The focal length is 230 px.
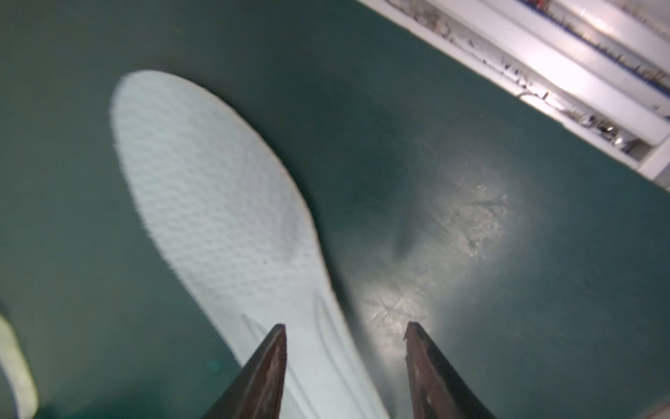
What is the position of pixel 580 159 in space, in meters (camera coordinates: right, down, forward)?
(0.103, -0.019, 0.099)

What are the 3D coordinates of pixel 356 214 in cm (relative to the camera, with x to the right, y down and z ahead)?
(1.0, 0.3, 12.0)

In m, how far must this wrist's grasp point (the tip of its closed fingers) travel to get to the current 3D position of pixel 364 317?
0.044

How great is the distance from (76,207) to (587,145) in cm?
27.4

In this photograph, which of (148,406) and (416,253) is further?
(148,406)

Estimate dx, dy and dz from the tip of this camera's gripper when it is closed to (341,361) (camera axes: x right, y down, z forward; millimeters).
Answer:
(-3, 33, 42)

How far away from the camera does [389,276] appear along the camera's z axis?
0.126 meters

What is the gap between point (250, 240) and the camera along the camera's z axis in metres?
0.124

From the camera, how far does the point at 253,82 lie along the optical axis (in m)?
0.111

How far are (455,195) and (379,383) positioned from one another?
119 millimetres

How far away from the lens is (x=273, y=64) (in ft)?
0.353

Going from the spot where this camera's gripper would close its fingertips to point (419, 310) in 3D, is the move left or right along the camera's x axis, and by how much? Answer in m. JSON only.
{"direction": "right", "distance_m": 0.040}

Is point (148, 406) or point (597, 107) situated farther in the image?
point (148, 406)

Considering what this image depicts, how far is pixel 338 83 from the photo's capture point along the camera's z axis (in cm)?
10.5

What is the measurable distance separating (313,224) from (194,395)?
168 mm

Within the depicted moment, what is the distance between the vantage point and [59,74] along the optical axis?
0.408ft

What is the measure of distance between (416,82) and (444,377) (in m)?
0.104

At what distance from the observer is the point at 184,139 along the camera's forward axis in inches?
4.46

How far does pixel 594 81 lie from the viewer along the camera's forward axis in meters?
0.092

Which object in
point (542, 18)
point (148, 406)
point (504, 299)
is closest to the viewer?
point (542, 18)

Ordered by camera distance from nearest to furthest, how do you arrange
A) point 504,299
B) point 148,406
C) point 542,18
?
point 542,18 < point 504,299 < point 148,406

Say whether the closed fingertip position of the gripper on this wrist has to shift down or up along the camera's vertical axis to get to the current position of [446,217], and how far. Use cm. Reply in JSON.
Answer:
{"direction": "up", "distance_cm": 4.6}

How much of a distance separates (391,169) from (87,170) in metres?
0.175

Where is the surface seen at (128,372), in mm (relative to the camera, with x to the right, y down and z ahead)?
(-165, 121, 185)

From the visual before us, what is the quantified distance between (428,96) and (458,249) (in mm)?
69

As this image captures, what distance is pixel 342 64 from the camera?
103mm
